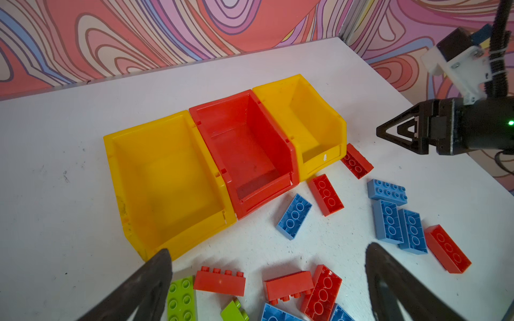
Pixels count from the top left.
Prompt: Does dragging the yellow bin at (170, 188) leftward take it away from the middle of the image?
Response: yes

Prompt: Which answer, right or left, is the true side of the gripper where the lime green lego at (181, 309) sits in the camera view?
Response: left

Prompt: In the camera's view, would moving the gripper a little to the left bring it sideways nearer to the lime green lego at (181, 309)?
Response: yes

